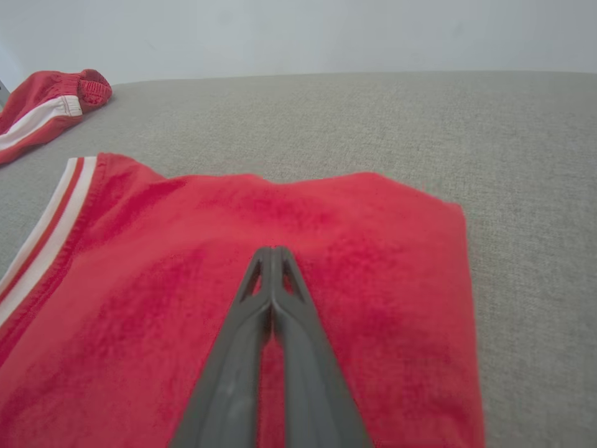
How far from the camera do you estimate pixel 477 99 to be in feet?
0.747

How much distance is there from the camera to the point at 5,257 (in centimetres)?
19.0

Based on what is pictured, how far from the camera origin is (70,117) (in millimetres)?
319

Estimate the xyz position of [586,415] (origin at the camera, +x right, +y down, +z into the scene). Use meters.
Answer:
(0.085, 0.057, 0.090)

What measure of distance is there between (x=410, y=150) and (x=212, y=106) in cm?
19.3

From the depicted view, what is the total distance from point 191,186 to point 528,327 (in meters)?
0.155

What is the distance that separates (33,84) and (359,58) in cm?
42.5

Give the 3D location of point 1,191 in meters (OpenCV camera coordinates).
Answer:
(-0.266, -0.029, 0.253)

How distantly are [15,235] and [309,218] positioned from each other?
0.732 ft

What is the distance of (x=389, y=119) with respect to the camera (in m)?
0.220

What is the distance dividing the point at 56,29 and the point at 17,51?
0.216m

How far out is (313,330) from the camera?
0.068m

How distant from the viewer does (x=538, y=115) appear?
199 mm

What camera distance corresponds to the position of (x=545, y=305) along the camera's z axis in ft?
0.372

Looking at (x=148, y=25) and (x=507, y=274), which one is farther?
(x=148, y=25)

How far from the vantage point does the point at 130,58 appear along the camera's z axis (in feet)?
2.038

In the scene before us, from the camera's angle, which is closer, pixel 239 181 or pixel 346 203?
pixel 346 203

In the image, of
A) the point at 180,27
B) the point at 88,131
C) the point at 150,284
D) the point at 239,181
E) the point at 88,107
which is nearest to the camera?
the point at 150,284

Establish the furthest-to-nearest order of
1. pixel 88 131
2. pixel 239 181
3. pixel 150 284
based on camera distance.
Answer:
pixel 88 131
pixel 239 181
pixel 150 284

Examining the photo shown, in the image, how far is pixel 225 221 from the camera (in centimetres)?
13.0

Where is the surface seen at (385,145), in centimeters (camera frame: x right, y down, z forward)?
(5.4, -4.9, 19.5)

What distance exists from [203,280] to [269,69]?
50.1 cm
